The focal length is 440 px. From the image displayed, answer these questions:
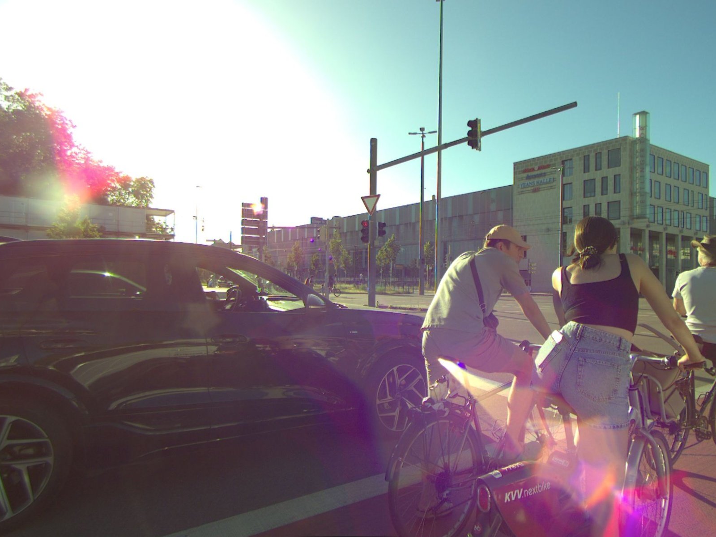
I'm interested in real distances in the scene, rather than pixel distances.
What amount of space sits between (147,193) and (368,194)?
2351 inches

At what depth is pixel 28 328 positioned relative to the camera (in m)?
2.47

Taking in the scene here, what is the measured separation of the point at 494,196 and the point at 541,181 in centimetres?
884

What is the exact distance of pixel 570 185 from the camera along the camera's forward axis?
6662 cm

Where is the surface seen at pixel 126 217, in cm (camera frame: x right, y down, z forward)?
(-2319, -490, 4386)

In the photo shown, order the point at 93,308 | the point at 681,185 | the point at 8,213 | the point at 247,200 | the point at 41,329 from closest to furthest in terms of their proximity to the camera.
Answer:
the point at 41,329 → the point at 93,308 → the point at 247,200 → the point at 8,213 → the point at 681,185

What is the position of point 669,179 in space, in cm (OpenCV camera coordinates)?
(4783, -1317, 6848)

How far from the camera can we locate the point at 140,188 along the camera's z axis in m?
63.2

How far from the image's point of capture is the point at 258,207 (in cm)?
3310

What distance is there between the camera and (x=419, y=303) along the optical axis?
106 inches

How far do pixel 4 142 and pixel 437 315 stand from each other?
56.2 m

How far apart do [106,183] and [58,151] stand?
1478 centimetres

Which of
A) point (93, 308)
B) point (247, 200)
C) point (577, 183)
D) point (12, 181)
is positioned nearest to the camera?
point (93, 308)

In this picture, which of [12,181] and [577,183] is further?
[577,183]

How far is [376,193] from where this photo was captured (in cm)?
1618

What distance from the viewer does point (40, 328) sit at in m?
2.54

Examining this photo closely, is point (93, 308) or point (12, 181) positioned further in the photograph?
point (12, 181)

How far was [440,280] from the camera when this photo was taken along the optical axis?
265 cm

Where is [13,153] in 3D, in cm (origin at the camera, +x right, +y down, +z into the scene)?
(-3552, -1142, 4495)

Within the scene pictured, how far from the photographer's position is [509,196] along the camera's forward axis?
75.1 metres

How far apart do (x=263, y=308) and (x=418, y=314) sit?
1.84 m

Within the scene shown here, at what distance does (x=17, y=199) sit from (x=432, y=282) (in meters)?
49.0

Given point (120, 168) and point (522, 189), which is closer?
point (120, 168)
